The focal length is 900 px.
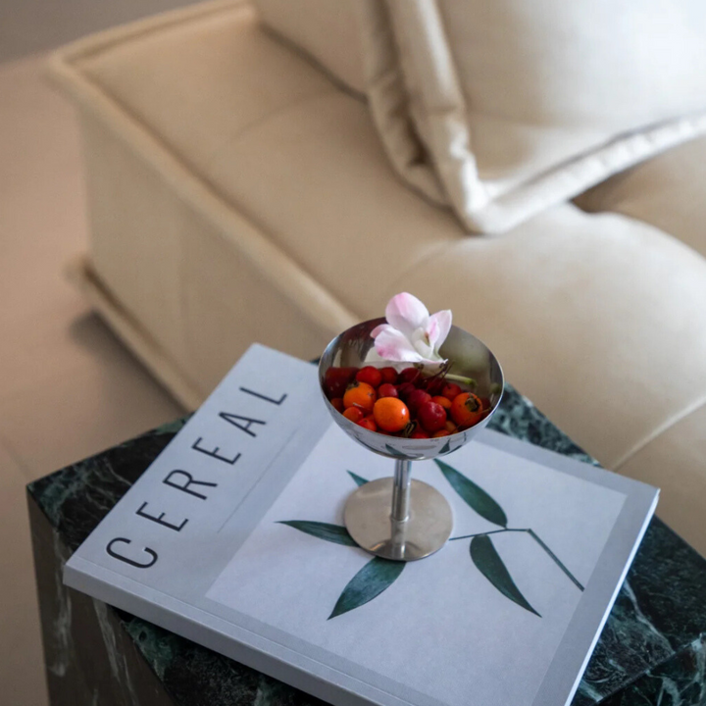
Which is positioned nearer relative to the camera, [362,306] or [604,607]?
[604,607]

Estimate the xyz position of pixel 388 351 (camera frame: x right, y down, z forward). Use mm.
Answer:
(21, -1, 531)

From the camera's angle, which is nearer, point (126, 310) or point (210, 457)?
point (210, 457)

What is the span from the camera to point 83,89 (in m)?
1.20

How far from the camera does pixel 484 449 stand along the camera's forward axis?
69 centimetres

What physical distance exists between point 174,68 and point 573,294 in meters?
0.63

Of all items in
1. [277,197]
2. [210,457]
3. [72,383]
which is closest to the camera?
[210,457]

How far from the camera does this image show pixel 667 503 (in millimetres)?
756

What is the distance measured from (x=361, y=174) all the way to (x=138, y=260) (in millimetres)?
403

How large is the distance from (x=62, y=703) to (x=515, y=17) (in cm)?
82

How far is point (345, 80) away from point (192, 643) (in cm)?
79

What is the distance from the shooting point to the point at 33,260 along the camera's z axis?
5.25 ft

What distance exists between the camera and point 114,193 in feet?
4.17

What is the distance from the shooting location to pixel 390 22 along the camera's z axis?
98 centimetres

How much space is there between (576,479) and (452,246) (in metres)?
0.36

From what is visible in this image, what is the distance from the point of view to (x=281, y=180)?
3.41 ft

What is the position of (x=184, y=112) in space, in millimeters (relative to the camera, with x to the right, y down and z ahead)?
(-213, -305, 1140)

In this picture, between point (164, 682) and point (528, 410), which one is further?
point (528, 410)

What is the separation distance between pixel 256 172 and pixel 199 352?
287 millimetres

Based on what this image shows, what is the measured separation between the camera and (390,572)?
23.4 inches

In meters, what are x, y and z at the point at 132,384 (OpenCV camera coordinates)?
(-0.34, 0.05, 1.40)

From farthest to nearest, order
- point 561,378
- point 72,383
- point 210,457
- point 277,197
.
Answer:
point 72,383 > point 277,197 > point 561,378 > point 210,457

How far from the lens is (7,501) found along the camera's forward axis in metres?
1.21
